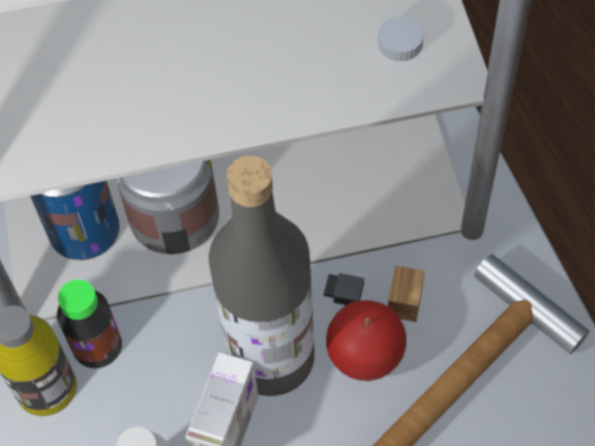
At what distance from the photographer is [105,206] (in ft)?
3.551

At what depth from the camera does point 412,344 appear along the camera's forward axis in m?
1.085

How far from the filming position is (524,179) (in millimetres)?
2188

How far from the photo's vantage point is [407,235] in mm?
1133

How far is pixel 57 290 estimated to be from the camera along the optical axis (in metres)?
1.116

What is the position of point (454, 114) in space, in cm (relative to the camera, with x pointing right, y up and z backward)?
(15.4, 10.7, -120.5)

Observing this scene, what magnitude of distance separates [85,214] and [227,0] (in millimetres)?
220

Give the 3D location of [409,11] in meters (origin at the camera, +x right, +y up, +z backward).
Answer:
(0.091, 0.172, -1.002)

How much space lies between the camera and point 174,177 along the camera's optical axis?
3.441 feet

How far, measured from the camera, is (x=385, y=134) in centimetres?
118.9

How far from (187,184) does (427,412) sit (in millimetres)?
278

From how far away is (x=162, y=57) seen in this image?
0.986 metres

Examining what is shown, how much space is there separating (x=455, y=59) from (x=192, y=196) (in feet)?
0.834
